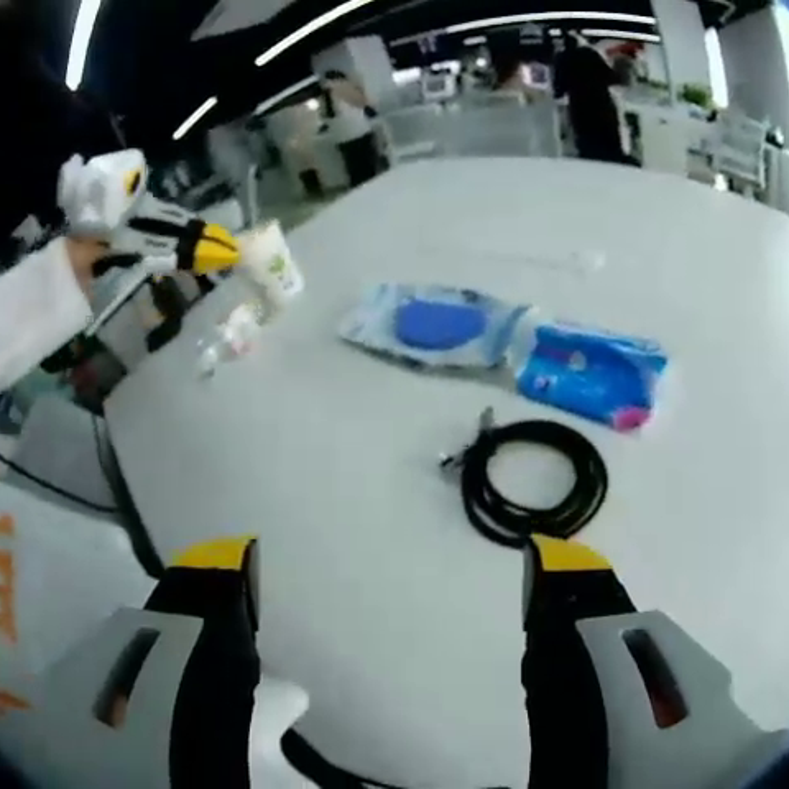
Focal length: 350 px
> Need to know how long the blue disc is before moving on. Report lengths in centimeters. Number only.
9.9
> Can you tell how far the blue disc is from the camera? Report lengths in centimeters. Number only.
37.9
